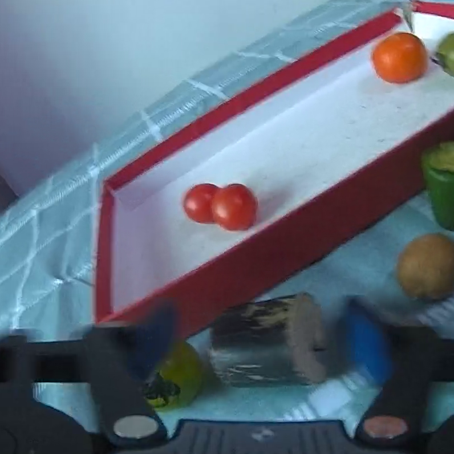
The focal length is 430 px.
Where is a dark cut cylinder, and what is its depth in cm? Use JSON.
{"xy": [262, 344], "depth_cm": 13.7}
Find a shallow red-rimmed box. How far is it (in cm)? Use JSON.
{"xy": [328, 143], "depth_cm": 28.0}
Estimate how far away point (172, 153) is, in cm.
34.4
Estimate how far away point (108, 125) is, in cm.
117.5
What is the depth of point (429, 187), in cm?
17.2
